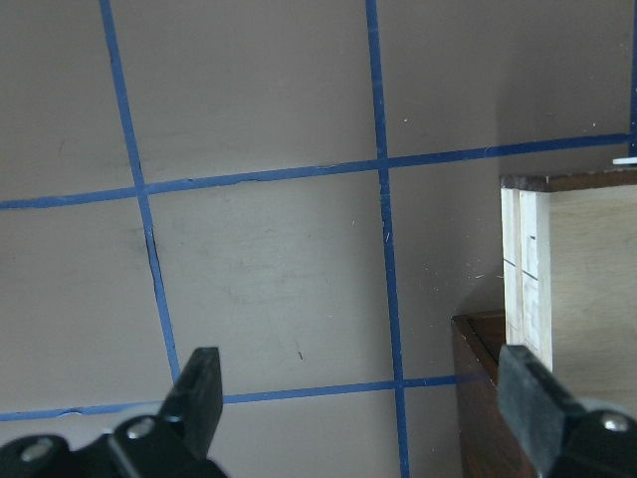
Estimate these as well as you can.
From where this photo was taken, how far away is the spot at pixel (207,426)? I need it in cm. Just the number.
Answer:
12.9
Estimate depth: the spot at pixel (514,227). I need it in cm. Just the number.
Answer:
33.1
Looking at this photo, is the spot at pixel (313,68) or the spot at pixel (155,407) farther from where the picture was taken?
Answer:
spot at pixel (155,407)
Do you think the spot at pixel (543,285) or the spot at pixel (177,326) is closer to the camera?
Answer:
spot at pixel (543,285)
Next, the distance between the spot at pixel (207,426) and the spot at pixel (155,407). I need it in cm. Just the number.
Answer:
42.7
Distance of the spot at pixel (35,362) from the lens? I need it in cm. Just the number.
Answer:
50.4
